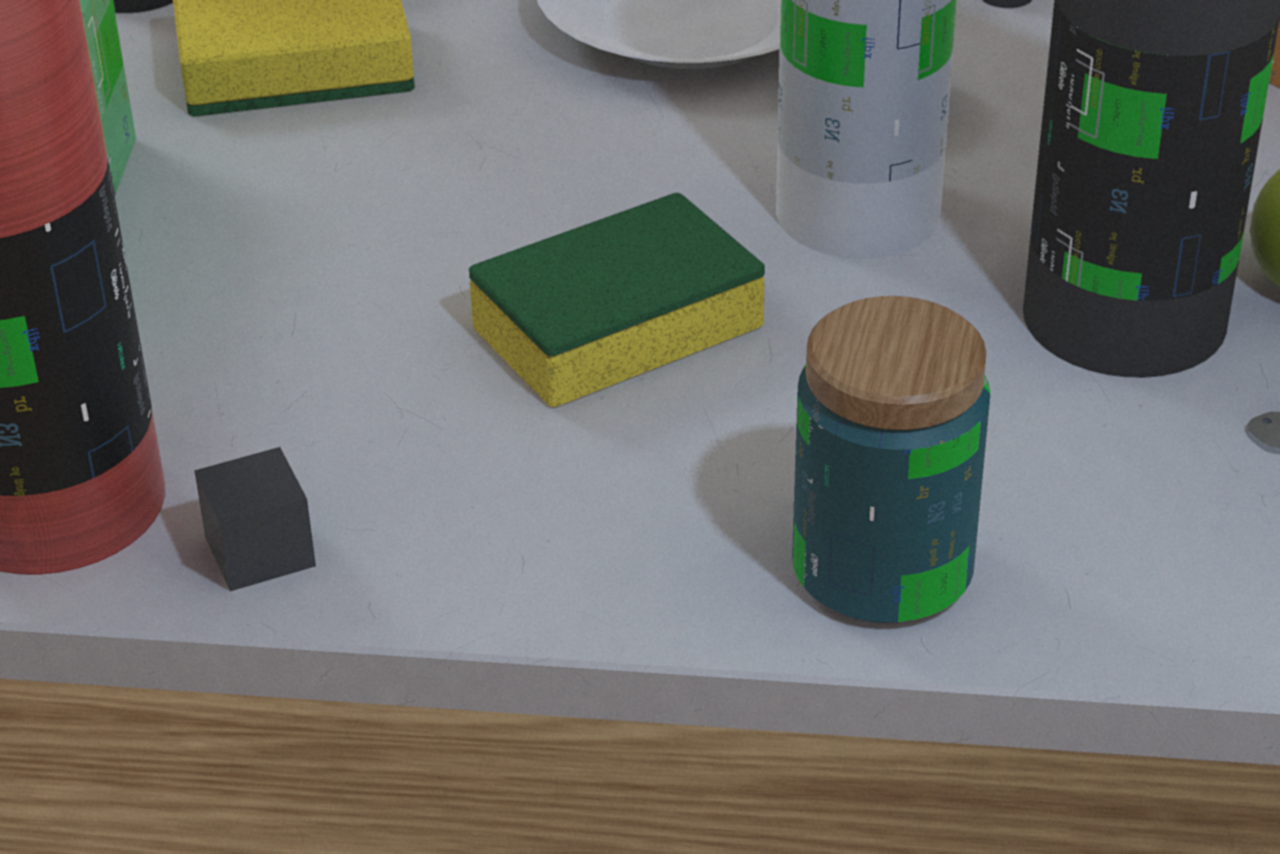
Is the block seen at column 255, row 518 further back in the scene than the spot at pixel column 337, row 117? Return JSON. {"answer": false}
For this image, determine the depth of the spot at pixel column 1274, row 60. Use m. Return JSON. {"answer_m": 1.207}
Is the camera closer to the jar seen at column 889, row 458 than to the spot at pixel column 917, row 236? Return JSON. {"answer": true}
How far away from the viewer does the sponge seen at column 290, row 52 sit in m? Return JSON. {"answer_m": 1.194}
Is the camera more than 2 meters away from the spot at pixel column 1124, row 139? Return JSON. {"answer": false}
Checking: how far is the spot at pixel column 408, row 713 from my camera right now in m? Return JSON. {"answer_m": 2.151}
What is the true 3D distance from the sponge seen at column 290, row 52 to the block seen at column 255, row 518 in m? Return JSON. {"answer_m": 0.352}
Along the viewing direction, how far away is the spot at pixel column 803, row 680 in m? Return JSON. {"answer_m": 0.895}
